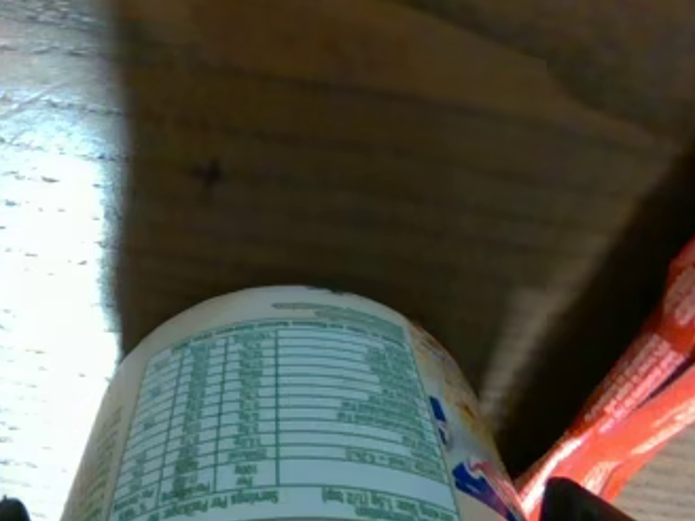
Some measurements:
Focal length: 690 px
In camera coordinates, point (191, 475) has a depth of 0.074 m.
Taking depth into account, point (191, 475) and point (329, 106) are 0.055 m apart.
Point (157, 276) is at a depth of 0.110 m.
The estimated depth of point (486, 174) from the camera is 0.107 m.
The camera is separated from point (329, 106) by 0.100 m.
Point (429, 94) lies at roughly 0.101 m from the camera.
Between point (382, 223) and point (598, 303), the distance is 0.040 m.
